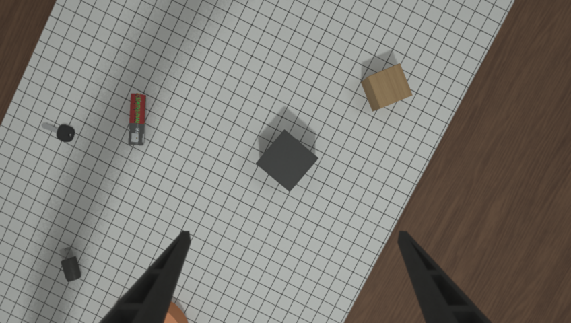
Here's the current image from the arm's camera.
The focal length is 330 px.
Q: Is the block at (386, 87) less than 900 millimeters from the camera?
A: yes
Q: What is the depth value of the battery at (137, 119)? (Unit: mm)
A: 419 millimeters
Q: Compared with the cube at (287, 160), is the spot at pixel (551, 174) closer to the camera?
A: no
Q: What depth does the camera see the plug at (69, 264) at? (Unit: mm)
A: 435 millimeters
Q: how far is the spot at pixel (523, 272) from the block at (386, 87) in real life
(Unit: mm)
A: 1030 millimeters
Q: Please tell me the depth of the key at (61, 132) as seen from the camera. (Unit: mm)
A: 436 millimeters
